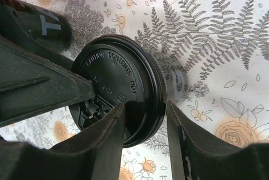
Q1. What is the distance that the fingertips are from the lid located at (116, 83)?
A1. The gap is 0.029 meters.

